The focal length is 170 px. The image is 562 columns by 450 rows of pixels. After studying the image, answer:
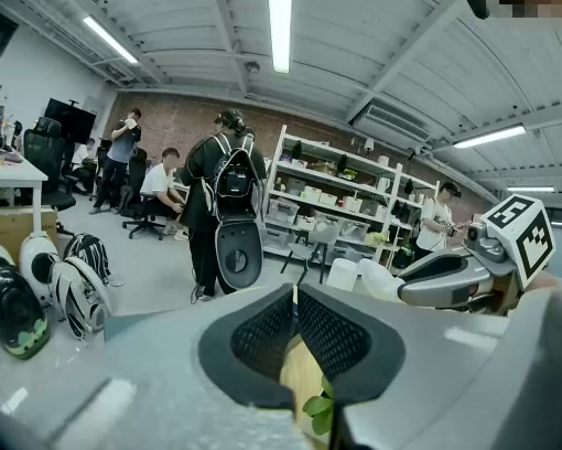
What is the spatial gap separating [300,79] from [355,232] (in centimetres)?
263.5

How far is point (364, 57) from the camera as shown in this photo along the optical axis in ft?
4.112

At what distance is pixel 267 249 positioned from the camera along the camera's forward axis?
241.2 cm

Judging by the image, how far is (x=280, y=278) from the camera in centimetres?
199.6

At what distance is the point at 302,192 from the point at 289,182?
0.789ft

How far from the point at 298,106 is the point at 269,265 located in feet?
9.039

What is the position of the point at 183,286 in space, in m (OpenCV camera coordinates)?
(-0.890, 0.575, 1.400)

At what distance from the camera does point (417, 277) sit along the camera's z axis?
17.2cm

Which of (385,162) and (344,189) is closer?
(385,162)

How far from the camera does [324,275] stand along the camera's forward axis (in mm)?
2391

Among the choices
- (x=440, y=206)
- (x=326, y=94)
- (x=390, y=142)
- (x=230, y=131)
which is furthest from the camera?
(x=390, y=142)

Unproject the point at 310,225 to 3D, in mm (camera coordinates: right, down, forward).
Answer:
(411, 11, 2325)

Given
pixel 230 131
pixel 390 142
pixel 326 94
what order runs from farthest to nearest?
pixel 390 142 > pixel 326 94 > pixel 230 131

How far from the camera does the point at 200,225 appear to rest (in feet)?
3.429

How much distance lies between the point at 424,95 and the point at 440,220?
5.759 ft

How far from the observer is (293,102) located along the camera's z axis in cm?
261.8

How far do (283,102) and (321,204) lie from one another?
2.034m

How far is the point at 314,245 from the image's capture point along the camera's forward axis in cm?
214.8

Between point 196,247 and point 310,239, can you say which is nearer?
point 196,247

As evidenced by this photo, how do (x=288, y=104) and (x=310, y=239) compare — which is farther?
(x=288, y=104)

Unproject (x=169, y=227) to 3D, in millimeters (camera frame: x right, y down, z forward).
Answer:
(-1706, 77, 2313)

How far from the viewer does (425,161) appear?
2.601 meters

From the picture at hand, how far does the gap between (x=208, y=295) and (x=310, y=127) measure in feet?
9.868
